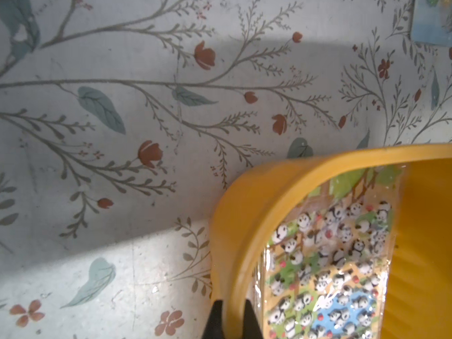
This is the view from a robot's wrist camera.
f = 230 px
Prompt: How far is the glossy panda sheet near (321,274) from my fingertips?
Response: That's about 0.064 m.

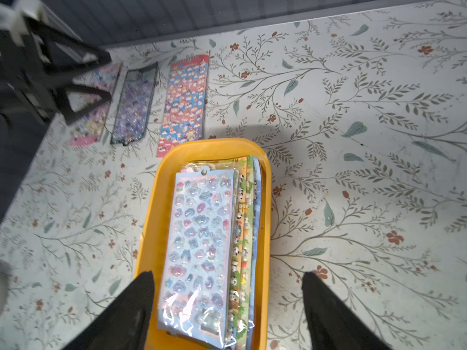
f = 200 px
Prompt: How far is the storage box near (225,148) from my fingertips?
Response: That's about 0.187 m.

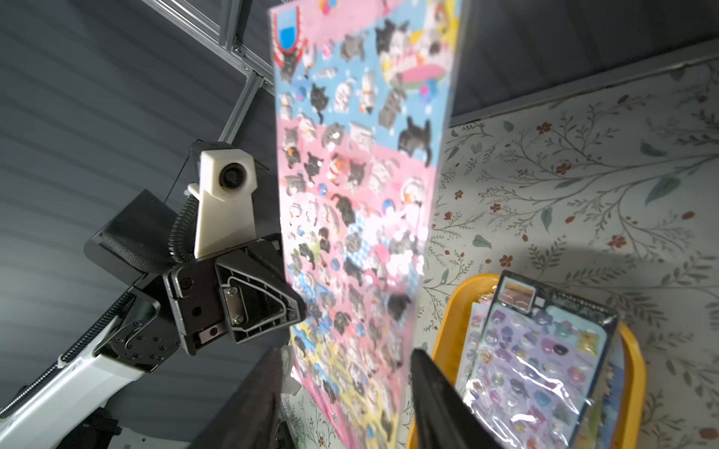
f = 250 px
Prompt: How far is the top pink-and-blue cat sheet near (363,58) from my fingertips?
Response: That's about 0.102 m.

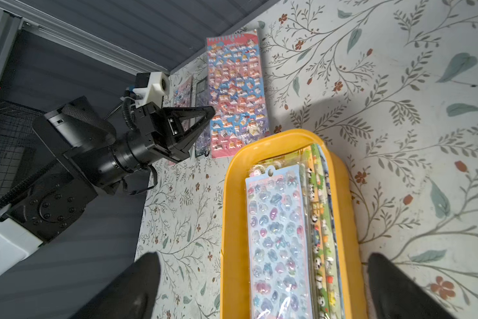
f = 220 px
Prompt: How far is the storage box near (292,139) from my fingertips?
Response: That's about 0.163 m.

